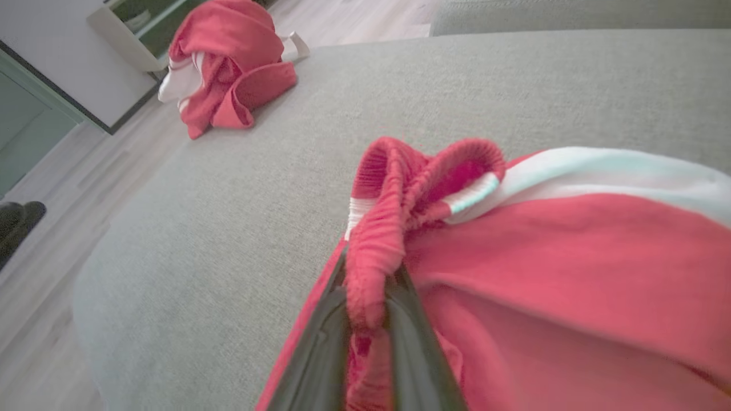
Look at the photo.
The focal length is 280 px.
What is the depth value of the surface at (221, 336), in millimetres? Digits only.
189
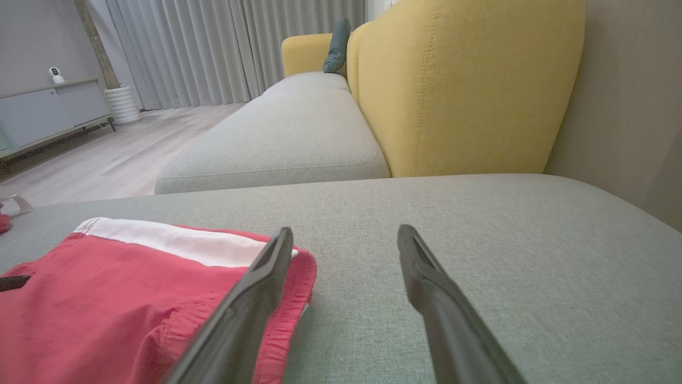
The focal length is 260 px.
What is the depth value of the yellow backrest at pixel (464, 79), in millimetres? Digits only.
439
